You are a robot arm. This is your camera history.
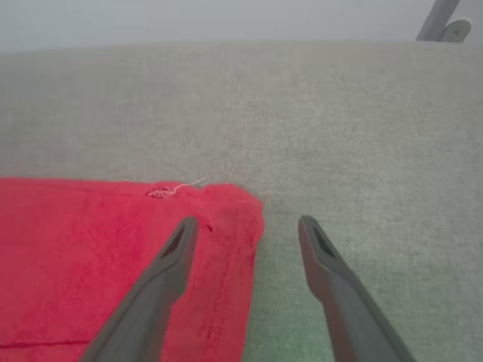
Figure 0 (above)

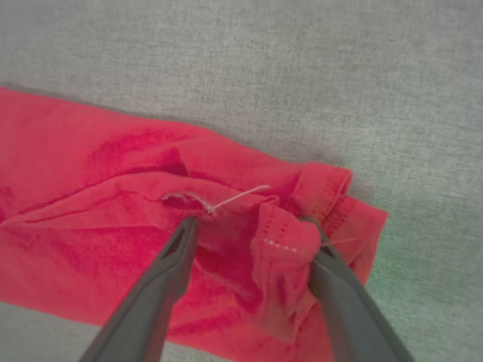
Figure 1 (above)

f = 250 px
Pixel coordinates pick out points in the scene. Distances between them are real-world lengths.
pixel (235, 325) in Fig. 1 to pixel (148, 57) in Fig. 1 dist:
15.5 cm
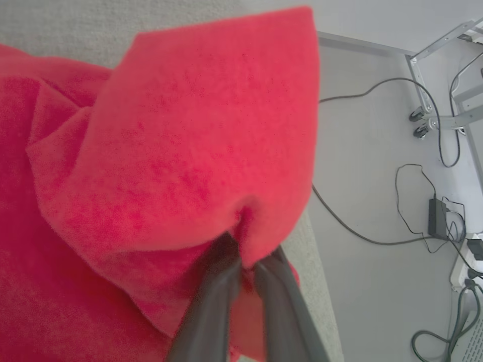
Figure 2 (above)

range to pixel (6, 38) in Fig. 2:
15.6 cm
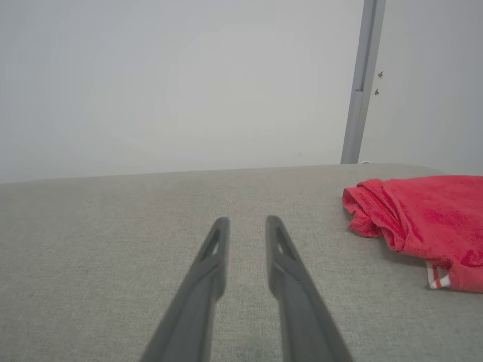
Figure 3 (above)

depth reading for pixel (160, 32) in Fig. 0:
42.4 cm
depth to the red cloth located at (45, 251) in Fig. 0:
16.1 cm
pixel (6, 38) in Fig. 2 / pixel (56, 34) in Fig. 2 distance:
3.0 cm
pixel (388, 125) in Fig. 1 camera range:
11.7 cm
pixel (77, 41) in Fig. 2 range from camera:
17.8 cm
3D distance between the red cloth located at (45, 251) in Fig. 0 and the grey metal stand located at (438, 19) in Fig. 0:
63.2 cm
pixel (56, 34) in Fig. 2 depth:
17.3 cm
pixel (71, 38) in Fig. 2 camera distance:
17.7 cm
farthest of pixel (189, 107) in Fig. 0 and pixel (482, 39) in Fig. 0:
pixel (482, 39) in Fig. 0
